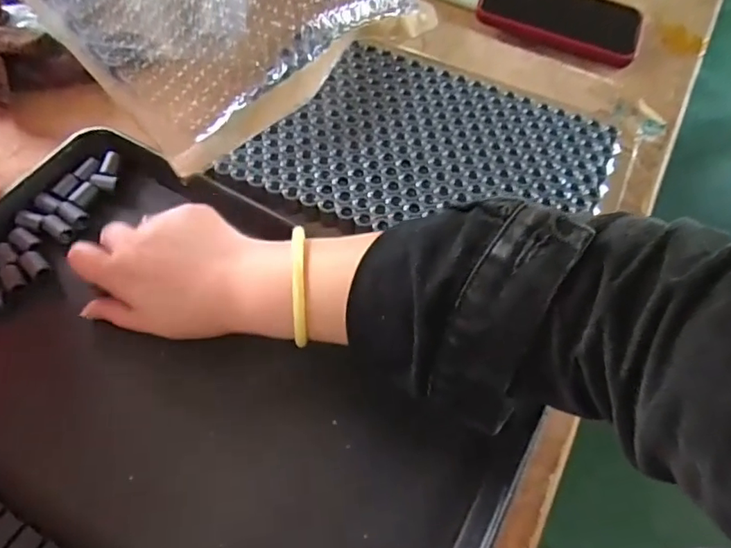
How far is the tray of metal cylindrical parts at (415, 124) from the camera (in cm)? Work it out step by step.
Edges: (211, 174), (619, 147)
Actual span ≈ 32.5 cm
Span in pixels = √((619 − 211)² + (174 − 147)²) = 409 px
Focal length ≈ 550 px
Depth = focal length × actual span / span in pixels = 550 × 32.5 / 409 = 43.7 cm
